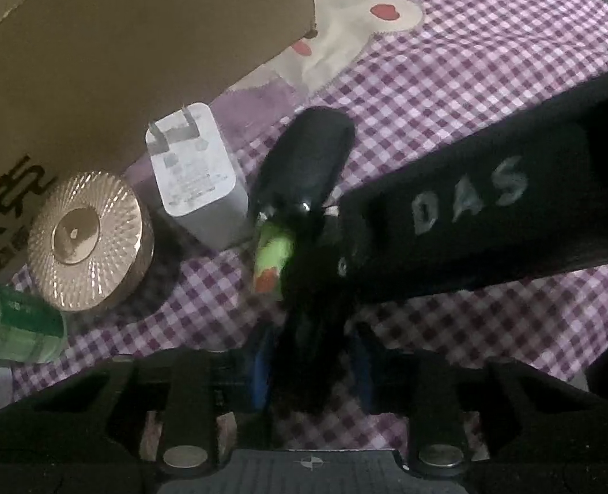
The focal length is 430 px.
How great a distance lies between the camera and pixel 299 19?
0.202 m

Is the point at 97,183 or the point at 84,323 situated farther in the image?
the point at 84,323

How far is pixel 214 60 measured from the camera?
18.7 centimetres

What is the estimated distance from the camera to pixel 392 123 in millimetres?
194

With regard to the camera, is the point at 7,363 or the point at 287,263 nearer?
the point at 287,263

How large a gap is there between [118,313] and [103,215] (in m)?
0.053

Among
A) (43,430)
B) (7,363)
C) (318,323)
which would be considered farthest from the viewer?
(7,363)

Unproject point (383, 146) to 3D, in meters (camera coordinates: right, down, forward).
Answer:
(0.036, -0.045, 0.191)

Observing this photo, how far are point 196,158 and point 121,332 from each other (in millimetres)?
88

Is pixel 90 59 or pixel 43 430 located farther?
pixel 90 59

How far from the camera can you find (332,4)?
0.222 metres

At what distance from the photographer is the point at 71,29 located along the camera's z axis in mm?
124

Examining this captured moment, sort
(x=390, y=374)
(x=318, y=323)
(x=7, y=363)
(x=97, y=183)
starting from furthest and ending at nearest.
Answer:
(x=7, y=363)
(x=97, y=183)
(x=318, y=323)
(x=390, y=374)

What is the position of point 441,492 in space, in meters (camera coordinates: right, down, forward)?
(0.020, 0.036, 0.055)

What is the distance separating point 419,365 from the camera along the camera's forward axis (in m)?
0.098

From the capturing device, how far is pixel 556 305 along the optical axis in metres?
0.158

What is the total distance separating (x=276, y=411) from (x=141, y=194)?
0.116 m

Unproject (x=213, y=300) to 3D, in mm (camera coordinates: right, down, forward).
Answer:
(-38, 22, 179)

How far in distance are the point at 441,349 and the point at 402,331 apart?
1.7cm

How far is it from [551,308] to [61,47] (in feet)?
0.702

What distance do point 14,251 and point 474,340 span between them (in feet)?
0.708

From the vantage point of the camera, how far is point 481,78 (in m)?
0.195

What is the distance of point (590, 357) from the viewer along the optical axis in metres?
0.158
